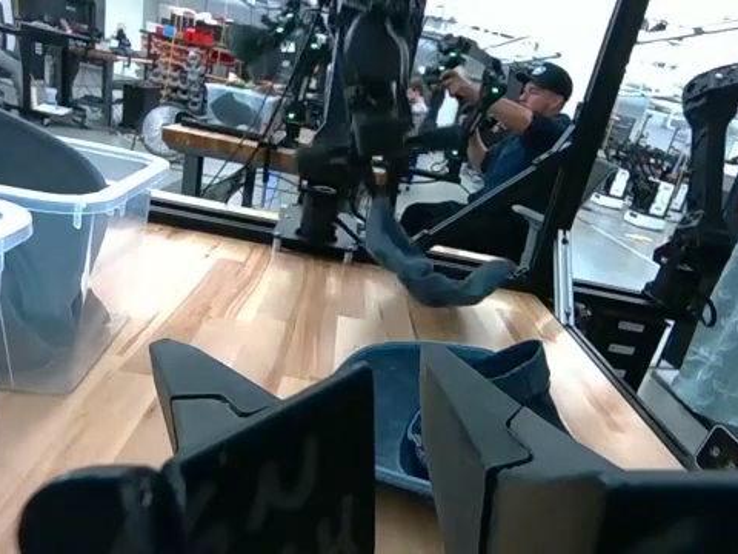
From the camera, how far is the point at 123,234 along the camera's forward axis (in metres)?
0.390

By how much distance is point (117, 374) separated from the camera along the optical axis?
0.405 meters

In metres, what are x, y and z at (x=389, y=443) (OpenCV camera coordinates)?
(0.003, 0.021, 0.062)

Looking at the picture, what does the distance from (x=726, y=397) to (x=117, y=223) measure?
9.500ft

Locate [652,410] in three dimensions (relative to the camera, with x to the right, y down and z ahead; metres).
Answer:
(0.316, 0.148, 0.537)

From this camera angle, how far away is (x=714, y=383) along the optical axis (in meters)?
2.456

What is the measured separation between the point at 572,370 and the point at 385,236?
274mm

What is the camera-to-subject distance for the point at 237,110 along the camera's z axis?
7.248ft

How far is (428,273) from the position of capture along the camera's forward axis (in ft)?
1.969

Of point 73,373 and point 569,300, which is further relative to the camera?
point 569,300

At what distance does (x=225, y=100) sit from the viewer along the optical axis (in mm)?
2218

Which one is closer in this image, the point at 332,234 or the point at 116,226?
the point at 116,226

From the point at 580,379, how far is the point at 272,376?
1.145 feet

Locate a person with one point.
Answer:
(531, 116)

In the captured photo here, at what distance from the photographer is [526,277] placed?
813 mm

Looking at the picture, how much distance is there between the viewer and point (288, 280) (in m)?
0.663

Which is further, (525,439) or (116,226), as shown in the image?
(116,226)

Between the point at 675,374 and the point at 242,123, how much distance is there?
8.715 feet
